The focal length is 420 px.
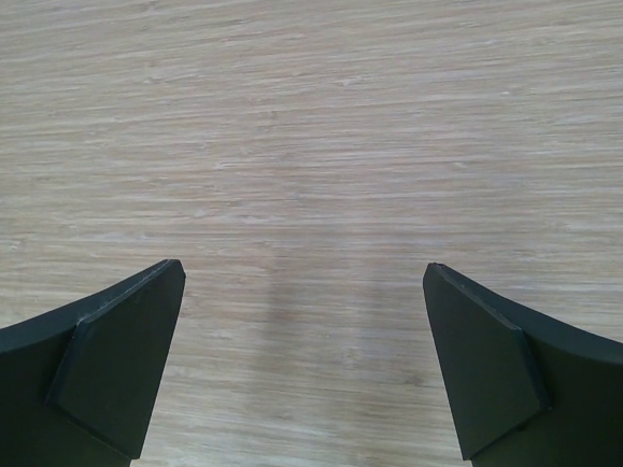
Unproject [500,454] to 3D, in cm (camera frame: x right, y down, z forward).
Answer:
(4.2, 4.9, 9.3)

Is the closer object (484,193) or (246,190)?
(484,193)

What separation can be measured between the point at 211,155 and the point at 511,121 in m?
0.195

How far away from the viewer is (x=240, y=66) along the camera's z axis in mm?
314

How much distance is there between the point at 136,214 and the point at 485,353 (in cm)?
25.3

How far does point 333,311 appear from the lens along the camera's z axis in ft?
0.784

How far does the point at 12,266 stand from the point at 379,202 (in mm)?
263

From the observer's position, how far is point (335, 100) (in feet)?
0.936

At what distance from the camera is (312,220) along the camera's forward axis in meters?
0.260

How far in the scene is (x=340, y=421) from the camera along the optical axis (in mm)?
219

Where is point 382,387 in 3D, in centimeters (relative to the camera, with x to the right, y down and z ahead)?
(3.7, 8.0, 22.0)

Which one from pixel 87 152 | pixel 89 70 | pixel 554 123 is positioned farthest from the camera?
pixel 89 70

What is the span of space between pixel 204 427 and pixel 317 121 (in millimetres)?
200

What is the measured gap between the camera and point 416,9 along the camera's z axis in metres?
0.296

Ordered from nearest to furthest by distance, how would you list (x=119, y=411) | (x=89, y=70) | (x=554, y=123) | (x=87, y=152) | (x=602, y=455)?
(x=602, y=455) < (x=119, y=411) < (x=554, y=123) < (x=87, y=152) < (x=89, y=70)

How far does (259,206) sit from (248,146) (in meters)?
0.047

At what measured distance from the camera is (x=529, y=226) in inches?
9.07

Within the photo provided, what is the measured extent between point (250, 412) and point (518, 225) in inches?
7.06

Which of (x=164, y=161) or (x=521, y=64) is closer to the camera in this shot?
(x=521, y=64)

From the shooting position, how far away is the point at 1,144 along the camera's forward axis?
1.126 feet

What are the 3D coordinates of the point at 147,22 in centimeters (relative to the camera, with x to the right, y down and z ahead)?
(-14.1, -18.2, 35.4)

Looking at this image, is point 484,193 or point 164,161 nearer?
point 484,193

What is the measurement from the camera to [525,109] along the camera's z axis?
0.831 ft
